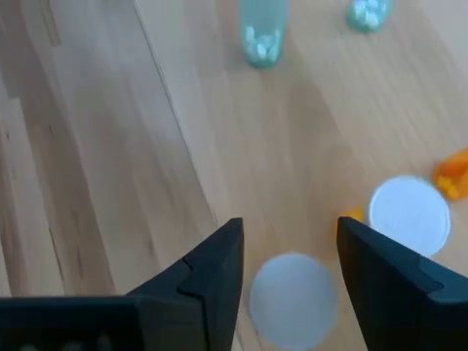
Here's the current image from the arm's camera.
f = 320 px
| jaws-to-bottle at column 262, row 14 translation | 12mm left / 75mm up / 67mm forward |
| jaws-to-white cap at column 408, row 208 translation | 35mm right / 11mm up / 5mm back |
